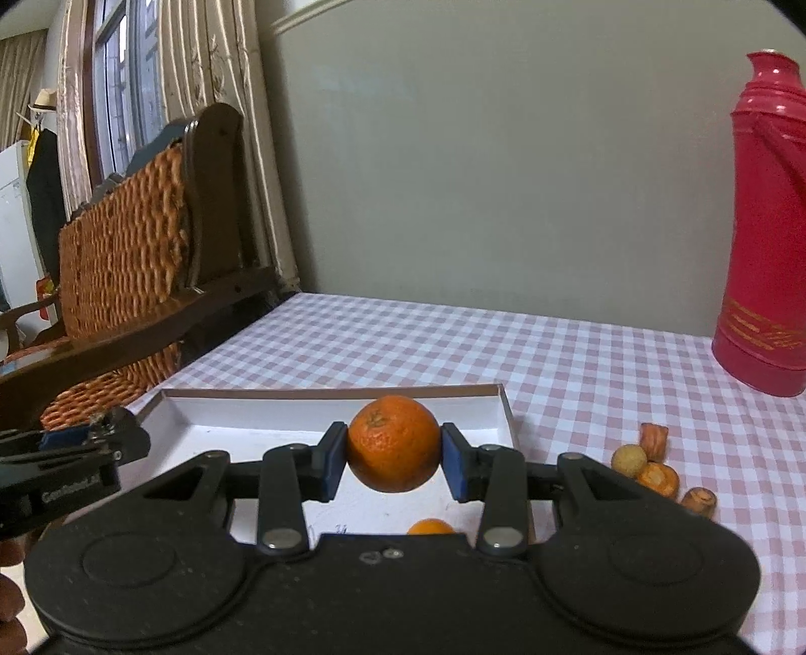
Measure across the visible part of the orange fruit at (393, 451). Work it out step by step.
Physical span ≈ 3.5 cm
Endpoints: (393, 395), (393, 492)
Span in the image = 492 - 395 = 97 px
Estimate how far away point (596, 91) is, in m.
0.344
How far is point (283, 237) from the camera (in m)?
0.680
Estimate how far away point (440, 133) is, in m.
0.482
